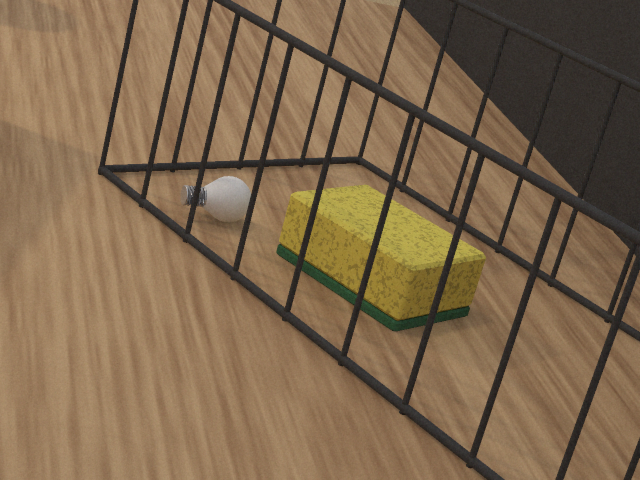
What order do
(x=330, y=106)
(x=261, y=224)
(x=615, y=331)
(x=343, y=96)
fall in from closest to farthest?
(x=615, y=331) < (x=343, y=96) < (x=261, y=224) < (x=330, y=106)

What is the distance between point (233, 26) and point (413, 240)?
147 mm

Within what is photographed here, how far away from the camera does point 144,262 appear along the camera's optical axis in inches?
29.42

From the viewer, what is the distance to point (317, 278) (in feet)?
2.555

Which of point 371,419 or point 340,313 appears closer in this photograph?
point 371,419

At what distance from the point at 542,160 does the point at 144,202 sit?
1.304ft

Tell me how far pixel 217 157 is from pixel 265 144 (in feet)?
0.661

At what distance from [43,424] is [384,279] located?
0.742 feet

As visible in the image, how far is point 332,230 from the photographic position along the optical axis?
767 mm

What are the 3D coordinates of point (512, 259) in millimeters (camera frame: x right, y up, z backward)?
(118, -12, -879)

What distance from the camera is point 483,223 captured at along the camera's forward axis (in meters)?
0.934

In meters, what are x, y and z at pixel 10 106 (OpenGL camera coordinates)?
(-0.198, 0.085, -0.915)

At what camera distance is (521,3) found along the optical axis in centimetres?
119.3

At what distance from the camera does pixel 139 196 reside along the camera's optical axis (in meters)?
0.815

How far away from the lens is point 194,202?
0.775 meters

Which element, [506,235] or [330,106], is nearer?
[506,235]

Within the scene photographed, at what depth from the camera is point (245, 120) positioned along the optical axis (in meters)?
1.008
